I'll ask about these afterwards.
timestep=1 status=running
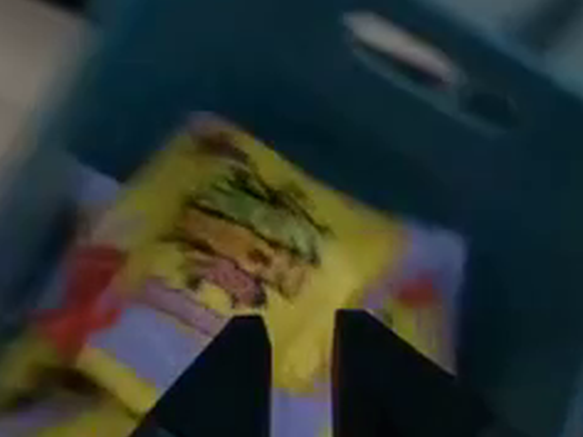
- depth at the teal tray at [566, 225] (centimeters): 20.8
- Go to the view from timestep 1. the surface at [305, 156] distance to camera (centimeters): 22.1
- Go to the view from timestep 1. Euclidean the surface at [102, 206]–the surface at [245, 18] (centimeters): 6.2
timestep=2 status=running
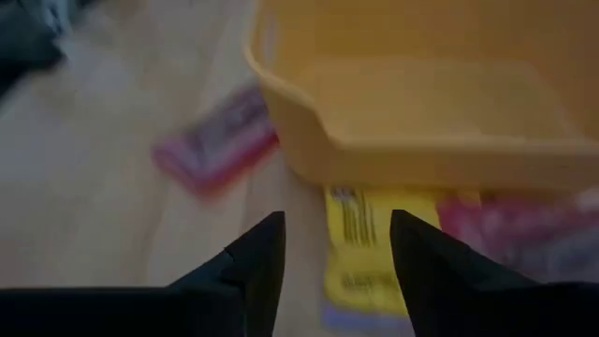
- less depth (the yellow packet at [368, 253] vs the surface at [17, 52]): yellow packet at [368, 253]
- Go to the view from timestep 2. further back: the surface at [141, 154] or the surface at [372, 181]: surface at [141, 154]
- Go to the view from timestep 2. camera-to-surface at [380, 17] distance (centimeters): 21.6
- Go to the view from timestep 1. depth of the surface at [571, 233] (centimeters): 20.8
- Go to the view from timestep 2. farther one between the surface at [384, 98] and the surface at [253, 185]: surface at [384, 98]
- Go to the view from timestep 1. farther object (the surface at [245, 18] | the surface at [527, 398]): surface at [527, 398]
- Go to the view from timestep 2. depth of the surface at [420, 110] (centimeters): 20.6
